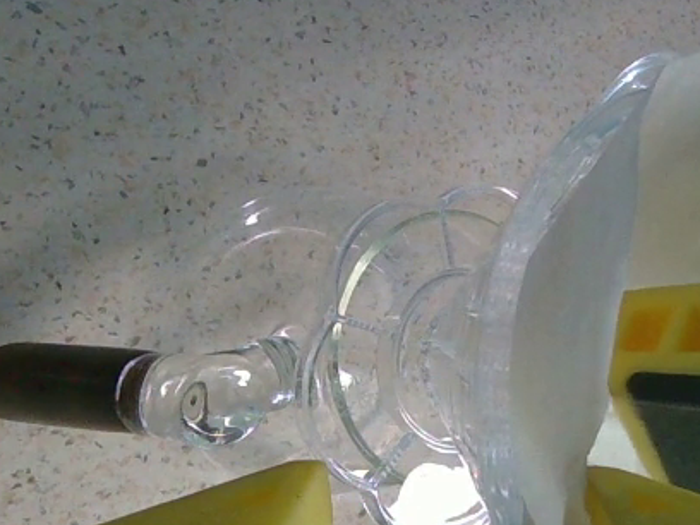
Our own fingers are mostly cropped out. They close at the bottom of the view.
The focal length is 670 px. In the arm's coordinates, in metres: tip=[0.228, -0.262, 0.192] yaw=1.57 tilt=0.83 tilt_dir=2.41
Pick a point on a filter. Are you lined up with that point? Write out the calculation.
Filter: at (699, 222)
Spot straight below the gripper: (260, 432)
Gap right in the picture ≈ 0.069 m
Gap up in the picture ≈ 0.046 m
Picture right, in the arm's axes = (cos(yaw), sin(yaw)) = (cos(1.57), sin(1.57)) = (0.001, 1.000)
Picture up, in the arm's axes = (-sin(yaw), cos(yaw)) = (-1.000, 0.001)
Move = gap right × picture right + gap up × picture up = 0.069 × (0.001, 1.000) + 0.046 × (-1.000, 0.001) = (-0.046, 0.069) m
New position = tip + move = (0.228, -0.262) + (-0.046, 0.069) = (0.182, -0.193) m
Length of the move = √((-0.046)² + 0.069²) = 0.083 m
Lined up (within 0.02 m)? 0.083 ≥ 0.02, so no
